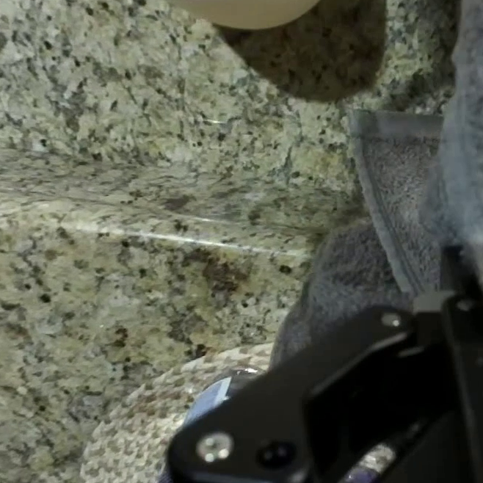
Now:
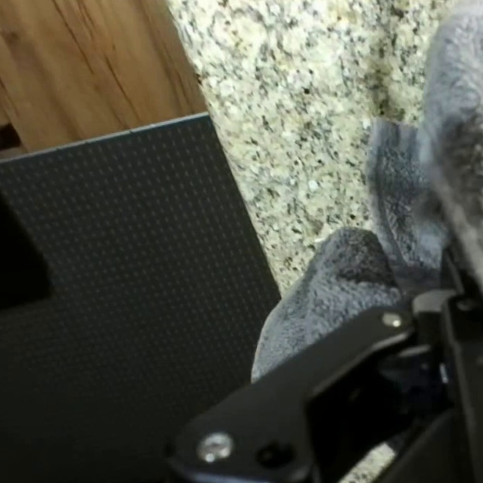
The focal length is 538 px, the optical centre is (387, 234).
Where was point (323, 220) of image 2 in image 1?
[7, 34]
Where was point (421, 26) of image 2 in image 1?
out of view
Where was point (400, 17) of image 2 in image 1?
out of view
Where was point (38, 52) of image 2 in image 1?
out of view
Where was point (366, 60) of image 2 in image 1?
out of view
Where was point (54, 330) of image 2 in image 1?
out of view
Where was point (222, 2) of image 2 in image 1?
out of view
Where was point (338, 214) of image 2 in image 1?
[30, 34]
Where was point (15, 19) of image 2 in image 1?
out of view
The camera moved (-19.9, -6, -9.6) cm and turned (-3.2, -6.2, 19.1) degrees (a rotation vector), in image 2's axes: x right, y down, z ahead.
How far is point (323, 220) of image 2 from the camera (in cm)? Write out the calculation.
Match in image 1: (7, 34)
Lens distortion: small
Corrected for the turn = (7, 34) rotated by (3.2, 6.2, -19.1) degrees = (37, 135)
Disparity in x = 37 - 323 = -286 px
Pixels from centre = 37 - 387 = -350 px
Depth = (focal length × move right - pixels from centre × move ahead) / disparity = (538 × (-19.9) - (-350) × (-9.6)) / (-286) = (-10706.2 - 3360) / (-286) = -14066.2 / (-286) = 49.2 cm
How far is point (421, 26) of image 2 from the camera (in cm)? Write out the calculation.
Match in image 1: out of view, so can't triangulate
Depth by eye ≈ 41.5 cm
